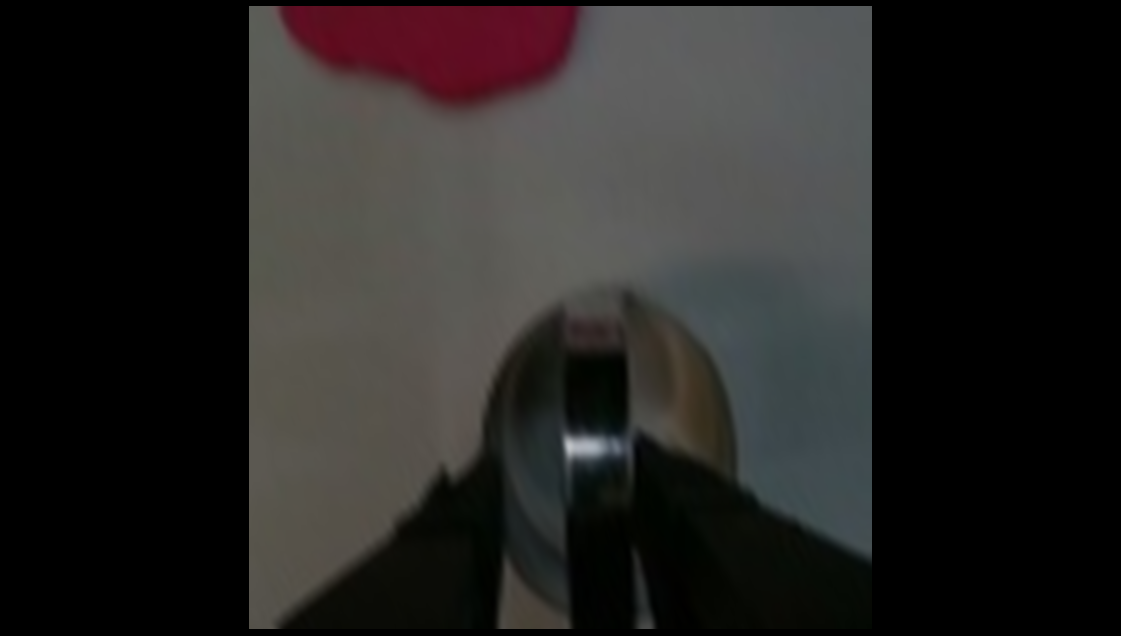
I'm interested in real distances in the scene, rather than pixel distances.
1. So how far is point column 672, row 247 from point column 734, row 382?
1.2 inches
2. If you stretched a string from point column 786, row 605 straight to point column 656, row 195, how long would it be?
4.8 inches
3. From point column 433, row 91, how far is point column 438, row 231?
1.0 inches
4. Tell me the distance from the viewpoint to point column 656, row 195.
7.9 inches
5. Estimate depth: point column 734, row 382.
8.0 inches
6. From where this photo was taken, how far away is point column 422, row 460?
8.1 inches
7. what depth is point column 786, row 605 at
3.5 inches
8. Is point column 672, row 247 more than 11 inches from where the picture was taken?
no
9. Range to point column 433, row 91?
7.9 inches
